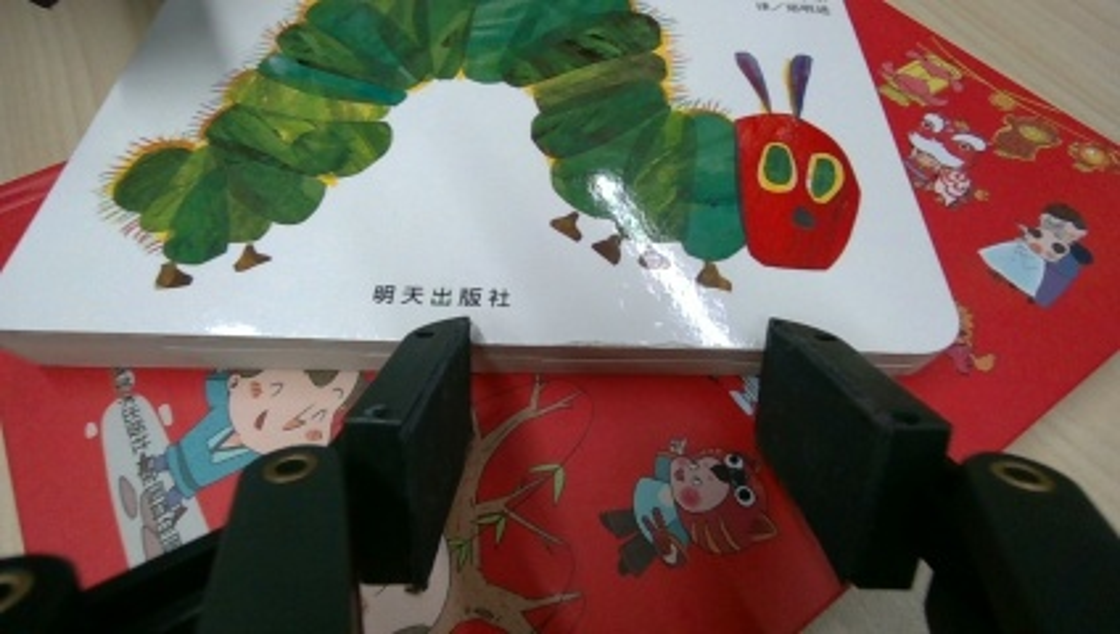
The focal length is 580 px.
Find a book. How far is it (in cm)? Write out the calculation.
Pixel: (313, 204)
Endpoints: (56, 186), (907, 186)
Span in pixels = 907 - 56 = 851 px
Actual span ≈ 15.9 cm
Distance from the camera = focal length * actual span / span in pixels = 580 * 15.9 / 851 = 10.8 cm
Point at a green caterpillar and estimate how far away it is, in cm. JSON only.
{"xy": [297, 133], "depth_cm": 11.4}
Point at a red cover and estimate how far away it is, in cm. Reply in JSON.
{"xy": [577, 431], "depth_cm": 10.8}
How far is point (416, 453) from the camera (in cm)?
6.3
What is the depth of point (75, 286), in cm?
9.4
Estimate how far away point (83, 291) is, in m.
0.093
